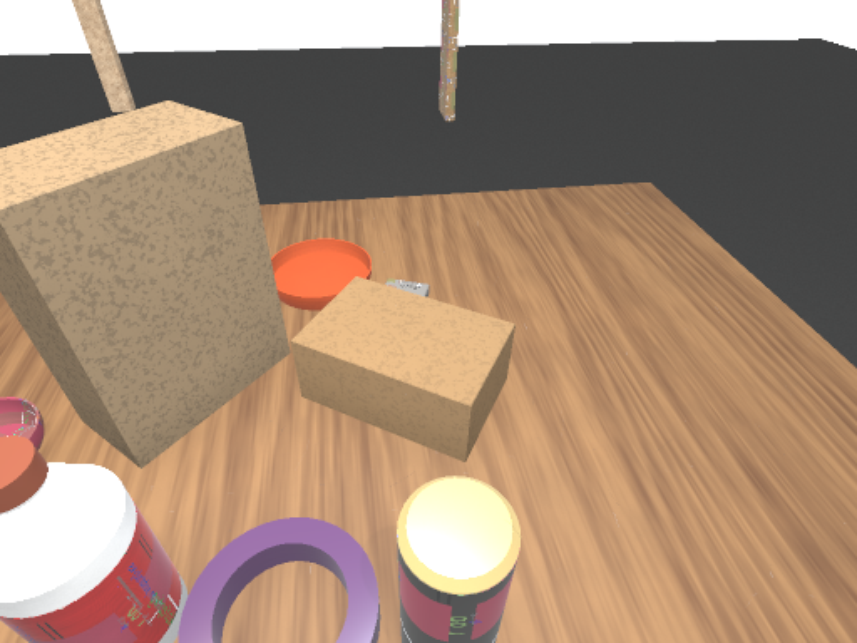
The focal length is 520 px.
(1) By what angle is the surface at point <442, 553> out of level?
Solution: Approx. 0 degrees.
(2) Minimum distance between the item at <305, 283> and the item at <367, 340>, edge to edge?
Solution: Approx. 4 cm.
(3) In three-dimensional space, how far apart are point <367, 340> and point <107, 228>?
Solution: Approx. 19 cm.
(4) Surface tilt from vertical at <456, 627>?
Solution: Approx. 0 degrees.
